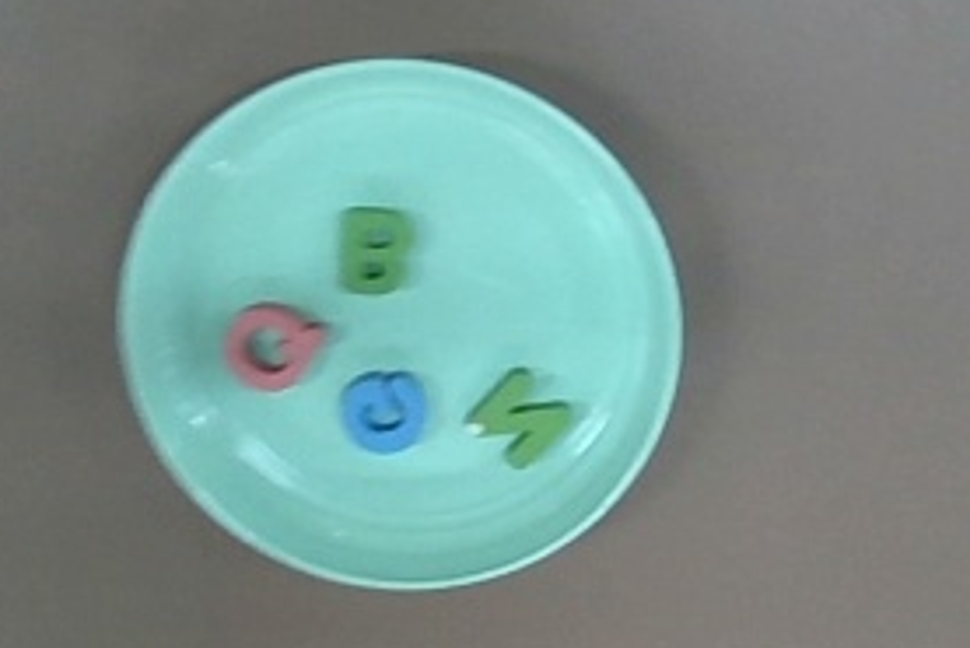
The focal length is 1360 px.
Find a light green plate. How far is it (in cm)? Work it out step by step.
Position in the image: (534, 271)
Opposite edges: (120, 324), (681, 324)
Size in the image = 681 − 120 = 561 px
Physical size ≈ 19.9 cm
Depth = focal length × physical size / size in the image = 1360 × 19.9 / 561 = 48.2 cm
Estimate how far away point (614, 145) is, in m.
0.488
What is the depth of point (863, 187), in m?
0.494
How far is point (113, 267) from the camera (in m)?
0.496
